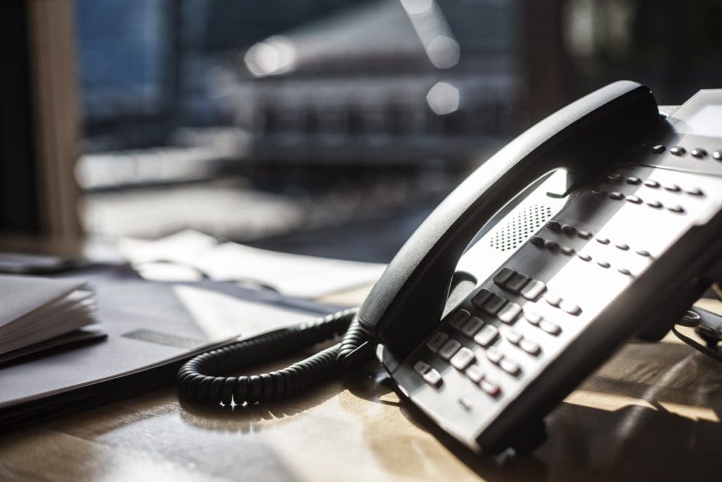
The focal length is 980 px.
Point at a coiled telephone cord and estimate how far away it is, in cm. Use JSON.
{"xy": [267, 350], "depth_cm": 66.7}
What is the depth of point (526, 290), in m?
0.56
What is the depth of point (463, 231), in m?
0.60
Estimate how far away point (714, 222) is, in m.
0.50
